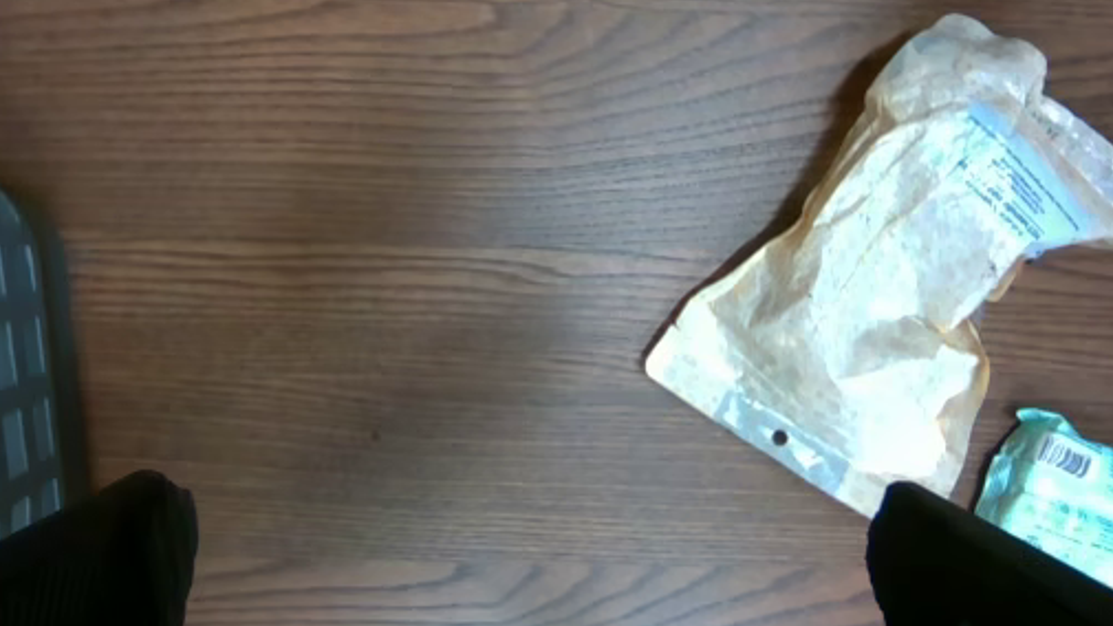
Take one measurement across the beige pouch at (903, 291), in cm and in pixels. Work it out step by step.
Physical size ≈ 21.0 cm
Endpoints: (756, 446), (1073, 115)
Apparent size = √((1073 − 756)² + (446 − 115)²) = 458 px
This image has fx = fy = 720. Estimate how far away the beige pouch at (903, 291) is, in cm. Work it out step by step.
Distance = focal length × physical size ÷ apparent size = 720 × 21.0 ÷ 458 = 33.0 cm
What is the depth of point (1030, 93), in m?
0.313
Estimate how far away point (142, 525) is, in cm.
8.7
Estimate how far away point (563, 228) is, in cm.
36.3
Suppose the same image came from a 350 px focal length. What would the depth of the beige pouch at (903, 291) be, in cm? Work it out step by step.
Distance = focal length × physical size ÷ apparent size = 350 × 21.0 ÷ 458 = 16.0 cm
